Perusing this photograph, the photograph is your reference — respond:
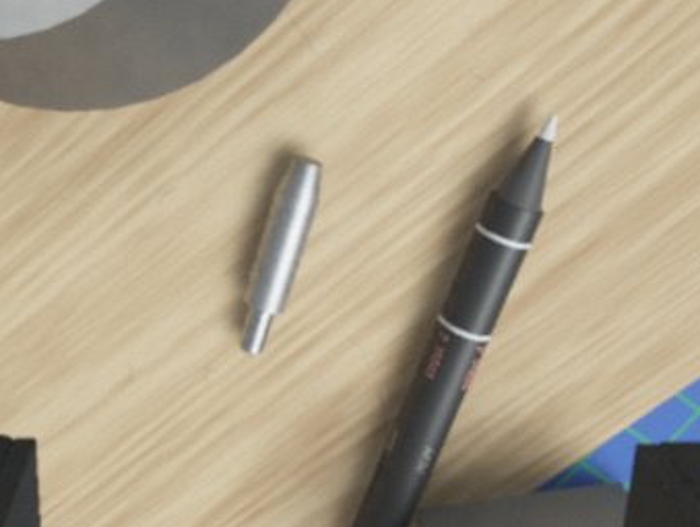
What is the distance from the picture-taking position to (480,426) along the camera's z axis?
8.85 inches

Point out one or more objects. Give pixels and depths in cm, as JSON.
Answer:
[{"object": "plug", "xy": [279, 251], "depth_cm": 19.5}, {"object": "marker", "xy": [451, 360], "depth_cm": 20.6}]

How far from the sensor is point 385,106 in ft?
0.65

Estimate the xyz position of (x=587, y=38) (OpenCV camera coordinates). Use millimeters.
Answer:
(46, -43, 196)

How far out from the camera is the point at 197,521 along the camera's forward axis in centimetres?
22.6

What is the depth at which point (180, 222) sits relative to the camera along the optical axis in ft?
0.66

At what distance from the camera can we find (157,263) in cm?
20.3

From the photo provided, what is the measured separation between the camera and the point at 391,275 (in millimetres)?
210

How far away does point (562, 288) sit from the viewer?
0.21m

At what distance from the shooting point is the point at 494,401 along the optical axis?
0.22 meters

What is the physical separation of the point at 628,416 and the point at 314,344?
0.235 ft

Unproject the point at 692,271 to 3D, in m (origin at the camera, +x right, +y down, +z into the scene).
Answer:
(0.071, 0.001, 0.217)
